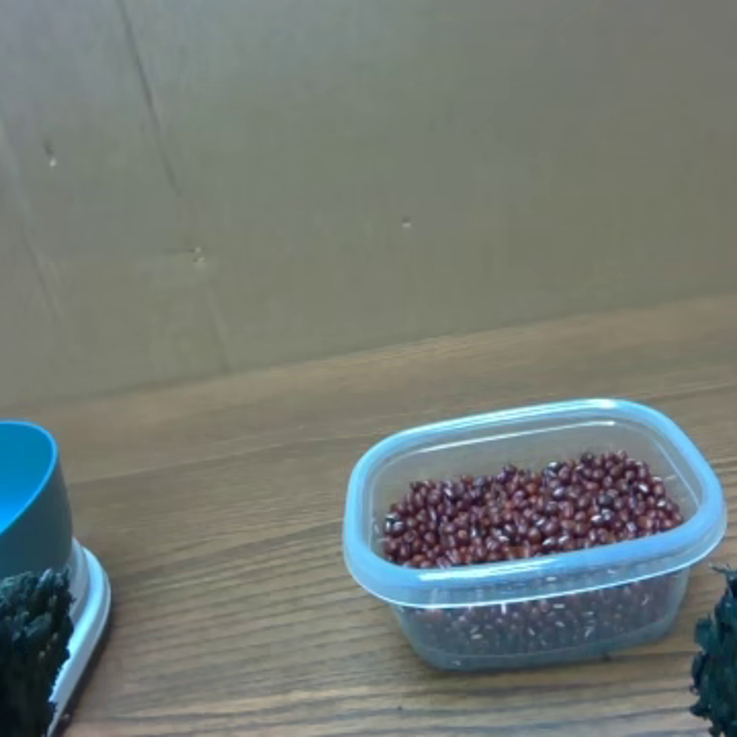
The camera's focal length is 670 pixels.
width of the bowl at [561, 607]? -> 6.0 in
